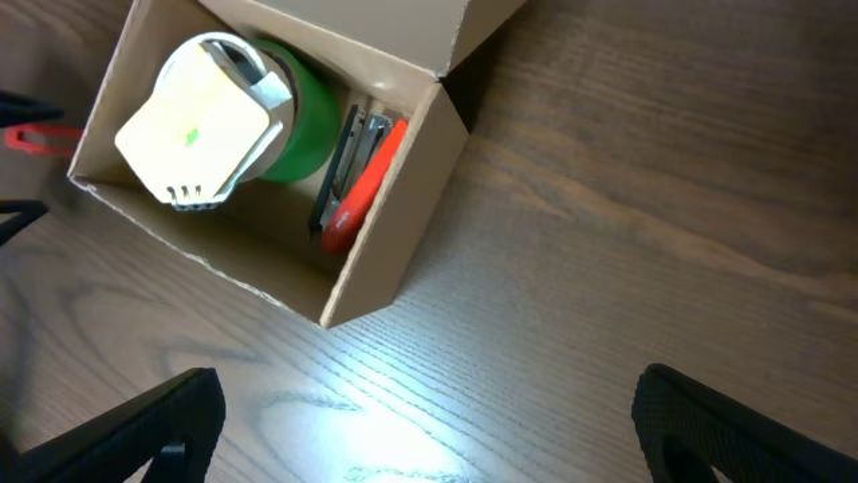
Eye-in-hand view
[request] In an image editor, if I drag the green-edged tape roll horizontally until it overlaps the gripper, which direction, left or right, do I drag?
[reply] Right.
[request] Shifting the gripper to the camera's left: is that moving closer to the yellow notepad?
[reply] Yes.
